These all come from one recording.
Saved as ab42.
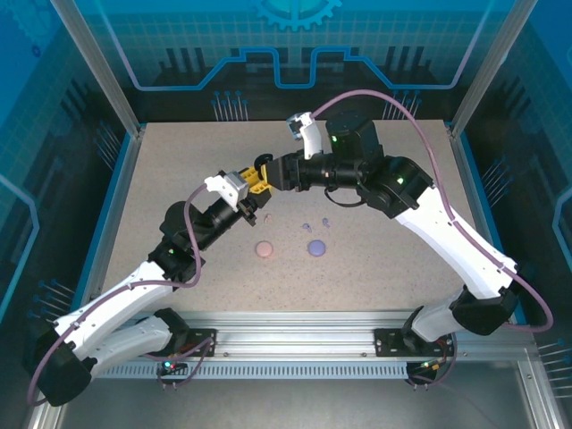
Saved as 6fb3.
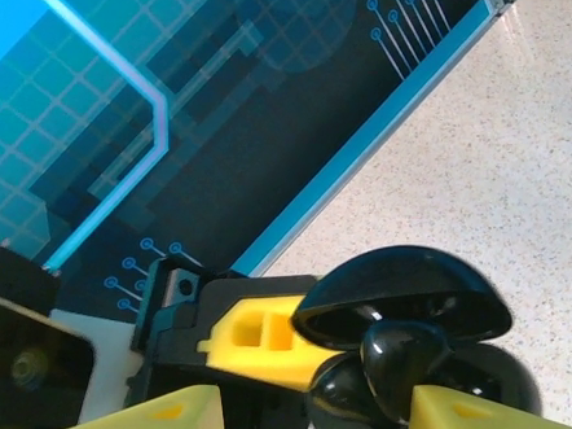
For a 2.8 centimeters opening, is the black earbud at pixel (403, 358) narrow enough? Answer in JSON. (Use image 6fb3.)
{"result": true}

